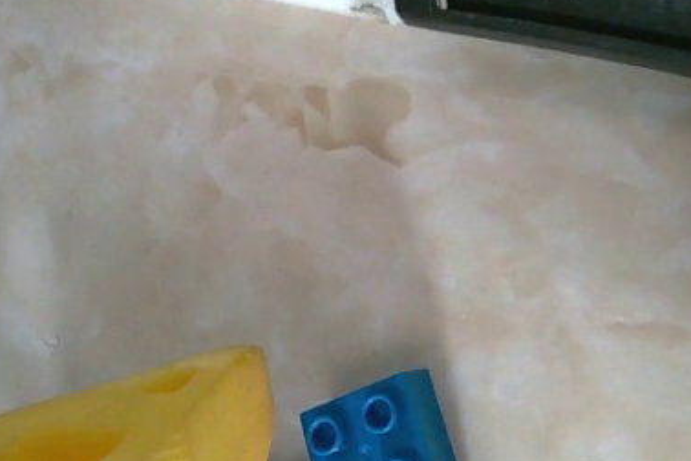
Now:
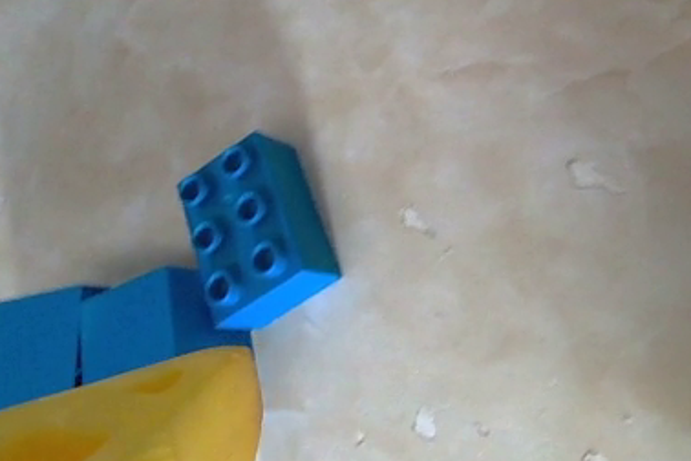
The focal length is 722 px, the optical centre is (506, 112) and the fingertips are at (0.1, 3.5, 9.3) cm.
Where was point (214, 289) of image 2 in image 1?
out of view
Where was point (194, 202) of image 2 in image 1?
[327, 452]
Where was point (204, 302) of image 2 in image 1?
out of view
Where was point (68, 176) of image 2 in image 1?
[140, 333]
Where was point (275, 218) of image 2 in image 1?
out of view
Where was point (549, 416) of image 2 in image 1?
out of view
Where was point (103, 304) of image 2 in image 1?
out of view
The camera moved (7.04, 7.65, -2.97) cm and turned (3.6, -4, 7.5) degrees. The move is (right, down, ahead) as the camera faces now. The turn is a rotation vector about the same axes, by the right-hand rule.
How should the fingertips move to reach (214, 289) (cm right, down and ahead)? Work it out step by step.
In image 1: out of view, so can't triangulate
Depth ≈ 20.0 cm
Right of the camera = (x - centre x) * depth / focal length = (214 - 506) * 20.0 / 722 = -8.1 cm
Down from the camera = (y - centre y) * depth / focal length = (289 - 112) * 20.0 / 722 = 4.9 cm
From the fingertips = (right, down, depth) - fingertips = (-8.1, 4.9, 20.0) - (0.1, 3.5, 9.3) = (-8.2, 1.4, 10.7) cm
Between the fingers? no
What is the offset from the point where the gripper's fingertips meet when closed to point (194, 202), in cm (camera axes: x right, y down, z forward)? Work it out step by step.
In image 1: (327, 452)
Lens distortion: small
Without the rotation = (327, 452) rotated by (-3.6, 4, -7.5) degrees = (424, 522)
Disparity in y = 522 - 202 = 320 px
Pixels from centre = 522 - 112 = 410 px
Depth = (focal length * move down - pixels from centre * move ahead) / disparity = (722 * 7.65 - 410 * (-2.97)) / 320 = (5523.3 - (-1217.7)) / 320 = 6741 / 320 = 21.1 cm
Right of the camera = (x - centre x) * depth / focal length = (194 - 506) * 21.1 / 722 = -9.1 cm
Down from the camera = (y - centre y) * depth / focal length = (202 - 112) * 21.1 / 722 = 2.6 cm
From the fingertips = (right, down, depth) - fingertips = (-9.1, 2.6, 21.1) - (0.1, 3.5, 9.3) = (-9.2, -0.9, 11.8) cm
Between the fingers? no
